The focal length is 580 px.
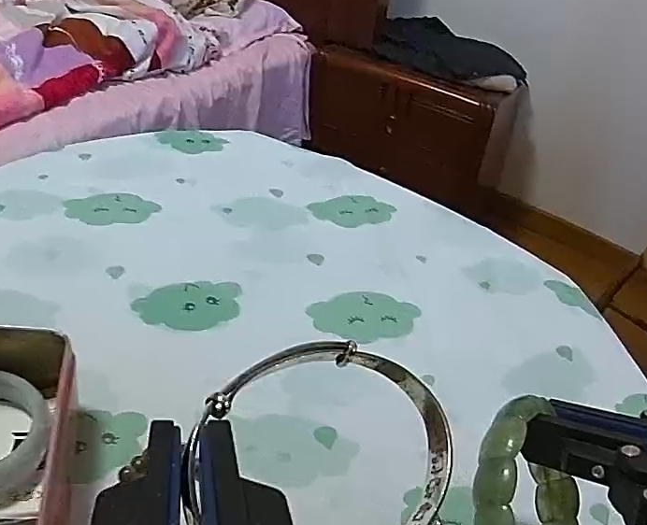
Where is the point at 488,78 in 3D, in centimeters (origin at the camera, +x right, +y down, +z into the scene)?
(45.7, -48.2, 143.9)

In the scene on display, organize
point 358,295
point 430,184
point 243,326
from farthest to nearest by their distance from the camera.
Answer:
point 430,184 > point 358,295 > point 243,326

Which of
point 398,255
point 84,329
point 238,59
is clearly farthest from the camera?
point 238,59

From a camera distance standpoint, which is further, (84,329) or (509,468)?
(84,329)

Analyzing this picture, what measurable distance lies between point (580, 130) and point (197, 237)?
155.6cm

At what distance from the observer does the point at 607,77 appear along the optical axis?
4.917 feet

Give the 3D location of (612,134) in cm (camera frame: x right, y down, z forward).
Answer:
(89.8, -38.4, 156.3)

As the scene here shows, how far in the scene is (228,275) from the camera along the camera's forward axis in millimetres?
360

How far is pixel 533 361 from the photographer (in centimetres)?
33.5

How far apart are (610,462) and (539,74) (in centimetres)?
166.1

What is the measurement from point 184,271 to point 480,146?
118.0 cm

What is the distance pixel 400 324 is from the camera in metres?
0.349

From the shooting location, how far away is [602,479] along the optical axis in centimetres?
16.7

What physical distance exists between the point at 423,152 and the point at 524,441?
1.347 metres

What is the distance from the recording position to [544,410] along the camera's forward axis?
0.196m

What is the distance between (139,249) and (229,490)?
0.970 ft

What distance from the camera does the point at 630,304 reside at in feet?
3.652

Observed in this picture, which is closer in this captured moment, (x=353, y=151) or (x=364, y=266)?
(x=364, y=266)

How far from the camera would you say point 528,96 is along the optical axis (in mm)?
1641

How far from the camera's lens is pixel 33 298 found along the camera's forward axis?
0.308 metres

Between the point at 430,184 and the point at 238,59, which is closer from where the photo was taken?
the point at 238,59

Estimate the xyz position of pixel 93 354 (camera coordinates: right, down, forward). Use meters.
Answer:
(-0.121, 0.049, 0.284)

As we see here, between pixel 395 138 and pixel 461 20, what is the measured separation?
49.7 centimetres
